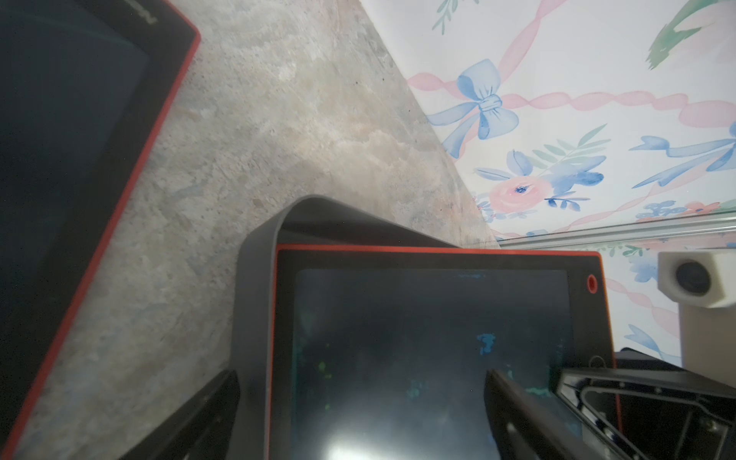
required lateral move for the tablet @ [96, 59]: left
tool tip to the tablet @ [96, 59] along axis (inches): 2
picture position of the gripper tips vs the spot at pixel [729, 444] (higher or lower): higher
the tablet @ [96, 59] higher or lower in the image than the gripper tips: higher
